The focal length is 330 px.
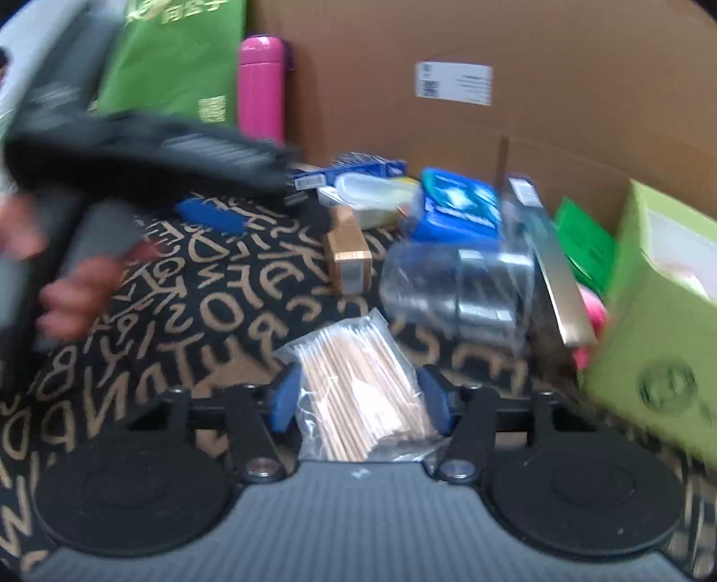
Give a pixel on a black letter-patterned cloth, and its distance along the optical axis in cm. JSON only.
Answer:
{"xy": [215, 287], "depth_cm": 22.9}

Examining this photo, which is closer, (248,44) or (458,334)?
(458,334)

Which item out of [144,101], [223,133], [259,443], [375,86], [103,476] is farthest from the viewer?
[144,101]

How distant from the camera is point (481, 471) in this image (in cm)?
5.6

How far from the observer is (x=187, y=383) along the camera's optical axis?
0.518ft

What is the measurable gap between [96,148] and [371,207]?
0.227 meters

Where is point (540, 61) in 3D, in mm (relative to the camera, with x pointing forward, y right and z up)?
(211, 159, 210)

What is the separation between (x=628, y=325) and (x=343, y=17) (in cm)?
42.2

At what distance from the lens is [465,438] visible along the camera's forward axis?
6.7 centimetres

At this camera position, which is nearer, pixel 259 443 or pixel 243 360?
pixel 259 443

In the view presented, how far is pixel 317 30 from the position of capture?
12.95 inches

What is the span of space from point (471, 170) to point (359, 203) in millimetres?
130

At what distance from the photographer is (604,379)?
5.97 inches

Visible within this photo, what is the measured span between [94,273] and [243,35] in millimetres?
468

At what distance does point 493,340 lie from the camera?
187 mm

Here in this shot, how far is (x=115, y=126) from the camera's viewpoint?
0.093 m

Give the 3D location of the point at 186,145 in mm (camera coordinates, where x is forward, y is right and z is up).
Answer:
(109, -70, 59)

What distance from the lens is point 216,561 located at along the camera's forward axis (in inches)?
1.29
